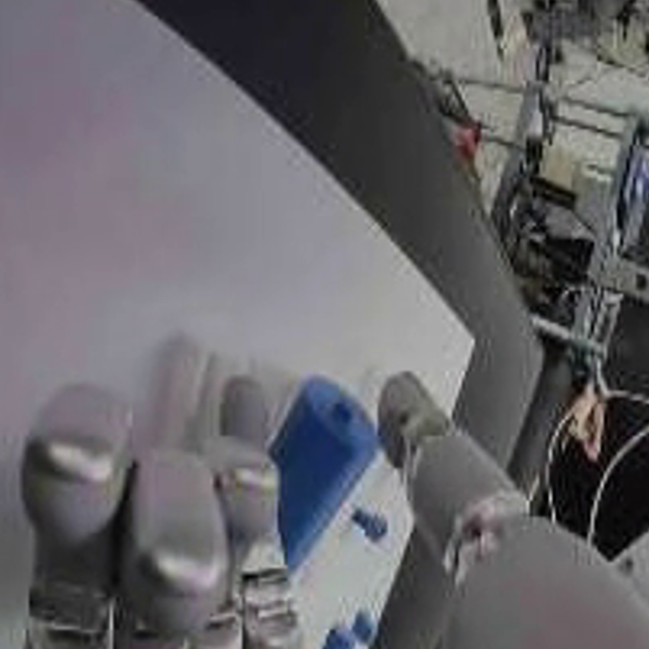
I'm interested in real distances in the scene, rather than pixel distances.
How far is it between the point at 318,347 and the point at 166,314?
7.6 cm

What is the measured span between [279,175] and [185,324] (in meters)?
0.054

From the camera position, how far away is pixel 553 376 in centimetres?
136.0

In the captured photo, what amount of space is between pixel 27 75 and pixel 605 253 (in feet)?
4.462

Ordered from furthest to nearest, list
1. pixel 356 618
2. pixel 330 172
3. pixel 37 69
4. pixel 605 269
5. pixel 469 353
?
1. pixel 605 269
2. pixel 469 353
3. pixel 356 618
4. pixel 330 172
5. pixel 37 69

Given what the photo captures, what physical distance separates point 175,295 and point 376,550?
227 mm

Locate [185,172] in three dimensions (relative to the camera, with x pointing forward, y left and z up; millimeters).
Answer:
(126, 40, 38)

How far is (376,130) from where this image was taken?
195 mm

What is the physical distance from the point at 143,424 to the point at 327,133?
11.1 cm

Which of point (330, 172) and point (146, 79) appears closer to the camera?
point (146, 79)

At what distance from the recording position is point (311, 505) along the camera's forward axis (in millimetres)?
146

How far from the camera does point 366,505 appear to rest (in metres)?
0.251

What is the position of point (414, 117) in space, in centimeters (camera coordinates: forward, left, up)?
(21.6, -4.4, 8.5)

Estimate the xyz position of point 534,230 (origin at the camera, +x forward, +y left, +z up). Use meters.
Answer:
(1.393, -0.695, 0.286)

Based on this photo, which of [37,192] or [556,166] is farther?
[556,166]

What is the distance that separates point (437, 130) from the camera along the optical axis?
0.771ft

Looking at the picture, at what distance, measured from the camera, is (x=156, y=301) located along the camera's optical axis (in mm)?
126

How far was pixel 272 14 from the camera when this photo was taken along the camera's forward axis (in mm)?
140

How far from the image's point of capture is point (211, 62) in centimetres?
12.6

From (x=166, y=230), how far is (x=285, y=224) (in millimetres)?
49

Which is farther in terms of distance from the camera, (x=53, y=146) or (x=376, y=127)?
(x=376, y=127)

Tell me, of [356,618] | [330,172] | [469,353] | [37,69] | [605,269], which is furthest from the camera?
[605,269]

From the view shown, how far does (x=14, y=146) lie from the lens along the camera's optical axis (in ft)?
0.287
